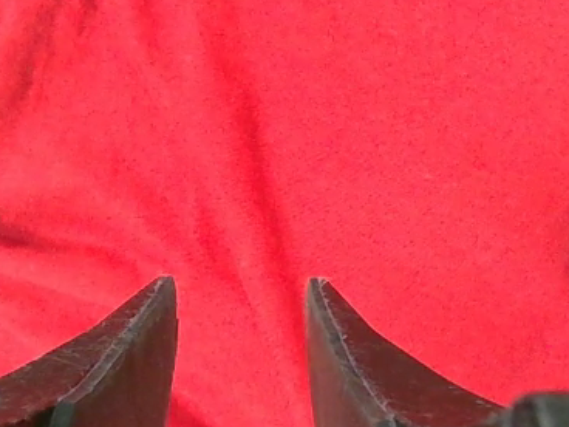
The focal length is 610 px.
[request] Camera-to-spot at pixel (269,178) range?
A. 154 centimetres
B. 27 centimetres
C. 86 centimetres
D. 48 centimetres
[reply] B
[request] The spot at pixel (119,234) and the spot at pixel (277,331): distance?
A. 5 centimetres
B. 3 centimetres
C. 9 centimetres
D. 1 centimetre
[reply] C
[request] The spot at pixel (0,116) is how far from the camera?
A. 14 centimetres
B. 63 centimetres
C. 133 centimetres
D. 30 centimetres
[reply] D
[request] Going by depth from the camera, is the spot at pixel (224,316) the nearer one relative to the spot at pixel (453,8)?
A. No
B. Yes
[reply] A
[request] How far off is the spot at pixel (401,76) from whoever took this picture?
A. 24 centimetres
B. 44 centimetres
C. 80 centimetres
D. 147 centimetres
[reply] A
